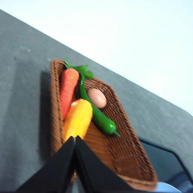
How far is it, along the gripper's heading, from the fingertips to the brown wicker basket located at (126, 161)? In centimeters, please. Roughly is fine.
18 centimeters

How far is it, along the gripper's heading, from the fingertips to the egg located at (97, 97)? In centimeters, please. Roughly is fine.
32 centimeters

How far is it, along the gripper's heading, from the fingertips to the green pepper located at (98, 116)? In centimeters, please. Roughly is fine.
26 centimeters

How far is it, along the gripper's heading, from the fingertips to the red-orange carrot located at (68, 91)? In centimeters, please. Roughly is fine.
26 centimeters

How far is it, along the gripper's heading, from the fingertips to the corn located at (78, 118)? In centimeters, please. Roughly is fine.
18 centimeters

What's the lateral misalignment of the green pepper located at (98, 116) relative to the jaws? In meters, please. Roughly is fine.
0.05 meters to the right

